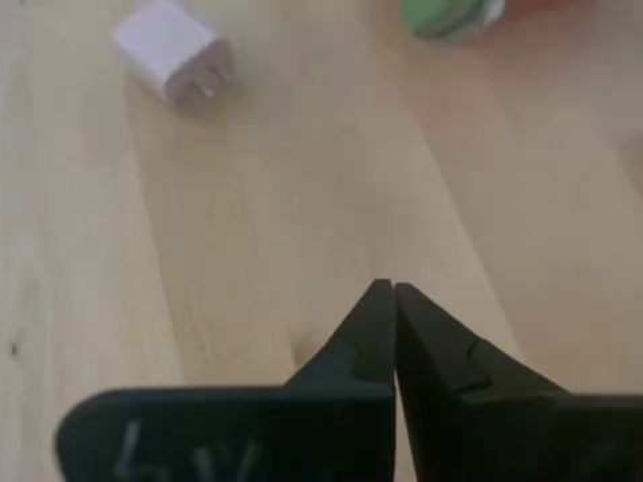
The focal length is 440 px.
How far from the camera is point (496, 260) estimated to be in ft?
0.64

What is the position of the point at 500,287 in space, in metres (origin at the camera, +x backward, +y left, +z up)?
(-0.189, -0.080, -0.021)

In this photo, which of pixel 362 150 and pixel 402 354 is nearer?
pixel 402 354

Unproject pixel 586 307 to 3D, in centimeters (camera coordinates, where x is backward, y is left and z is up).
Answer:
(-18.5, -11.8, -3.0)

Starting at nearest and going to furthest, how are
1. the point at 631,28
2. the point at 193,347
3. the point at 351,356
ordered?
the point at 351,356, the point at 193,347, the point at 631,28

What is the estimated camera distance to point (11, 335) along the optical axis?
0.19 meters

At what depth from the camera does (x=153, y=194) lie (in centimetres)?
21.1

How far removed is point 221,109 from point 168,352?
12.2 centimetres

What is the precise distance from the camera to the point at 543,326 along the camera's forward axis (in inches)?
7.19

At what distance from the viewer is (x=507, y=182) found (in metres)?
0.21

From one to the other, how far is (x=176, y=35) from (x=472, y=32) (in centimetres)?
15.6

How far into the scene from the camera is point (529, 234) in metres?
0.20

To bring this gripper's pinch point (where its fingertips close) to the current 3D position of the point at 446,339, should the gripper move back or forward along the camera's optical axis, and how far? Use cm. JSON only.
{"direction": "back", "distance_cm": 3.3}

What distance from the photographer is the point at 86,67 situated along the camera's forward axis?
0.24 m

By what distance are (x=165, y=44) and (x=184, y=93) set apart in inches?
0.88

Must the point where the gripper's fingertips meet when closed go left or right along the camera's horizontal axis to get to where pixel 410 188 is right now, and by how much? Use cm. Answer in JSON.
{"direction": "right", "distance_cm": 2.4}

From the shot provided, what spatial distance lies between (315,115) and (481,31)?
109mm

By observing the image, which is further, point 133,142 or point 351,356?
point 133,142

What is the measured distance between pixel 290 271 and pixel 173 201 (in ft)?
0.21

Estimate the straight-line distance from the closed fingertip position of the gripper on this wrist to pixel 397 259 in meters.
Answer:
0.09

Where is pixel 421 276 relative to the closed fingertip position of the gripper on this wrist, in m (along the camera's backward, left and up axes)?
(-0.084, -0.026, 0.003)

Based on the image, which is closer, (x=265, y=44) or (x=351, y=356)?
(x=351, y=356)

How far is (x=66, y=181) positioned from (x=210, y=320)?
0.328ft

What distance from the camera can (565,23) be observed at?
0.24 metres

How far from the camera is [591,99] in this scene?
0.729 feet

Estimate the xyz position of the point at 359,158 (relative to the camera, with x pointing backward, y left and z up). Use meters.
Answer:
(-0.214, -0.019, 0.041)

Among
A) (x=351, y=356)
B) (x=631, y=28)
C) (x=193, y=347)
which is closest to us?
(x=351, y=356)
